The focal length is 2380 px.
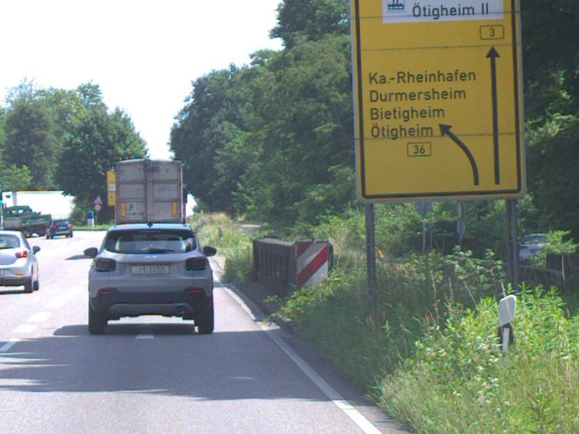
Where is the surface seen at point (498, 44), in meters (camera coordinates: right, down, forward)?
(2.61, -2.14, 29.88)

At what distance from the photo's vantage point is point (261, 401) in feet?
68.5

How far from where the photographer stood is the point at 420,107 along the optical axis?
97.9 ft

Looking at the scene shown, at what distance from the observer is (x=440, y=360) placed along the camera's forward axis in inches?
736

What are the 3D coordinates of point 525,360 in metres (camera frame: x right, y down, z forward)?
(1.74, 1.05, 17.67)

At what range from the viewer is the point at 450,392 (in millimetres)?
18137

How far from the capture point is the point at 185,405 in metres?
20.4

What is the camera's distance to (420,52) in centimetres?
2986

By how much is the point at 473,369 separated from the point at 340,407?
1565 millimetres

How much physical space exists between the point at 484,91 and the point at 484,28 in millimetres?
789

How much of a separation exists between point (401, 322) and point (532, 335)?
24.0 ft

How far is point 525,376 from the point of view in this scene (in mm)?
17292

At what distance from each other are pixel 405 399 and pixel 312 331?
499 inches

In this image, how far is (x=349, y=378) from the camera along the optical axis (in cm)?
2370

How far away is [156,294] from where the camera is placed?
105 feet

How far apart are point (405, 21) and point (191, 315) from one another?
17.1 feet

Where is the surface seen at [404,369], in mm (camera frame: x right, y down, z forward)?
(996, 1308, 20590)
